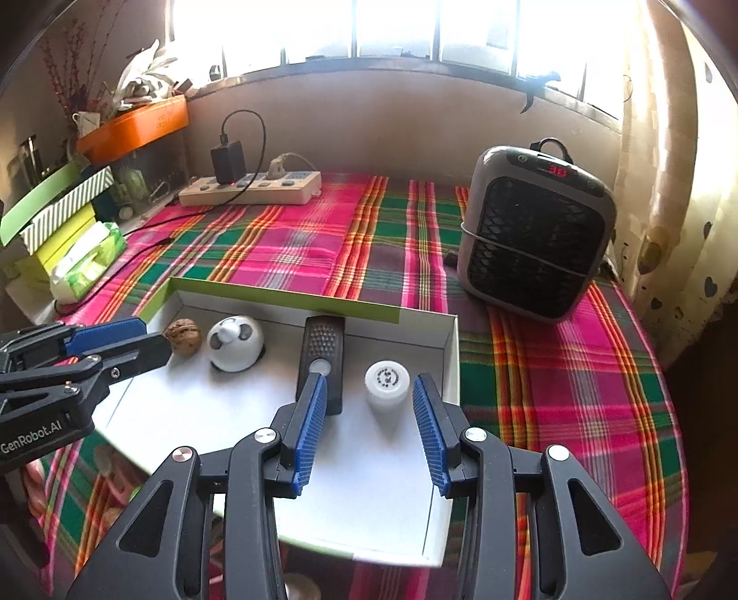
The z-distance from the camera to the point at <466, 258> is 21.7 cm.
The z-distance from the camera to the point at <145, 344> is 11.1 cm.
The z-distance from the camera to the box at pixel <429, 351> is 19.8 cm.
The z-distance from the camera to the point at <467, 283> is 22.7 cm.
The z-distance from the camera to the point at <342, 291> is 24.4 cm.
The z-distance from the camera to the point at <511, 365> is 18.9 cm.
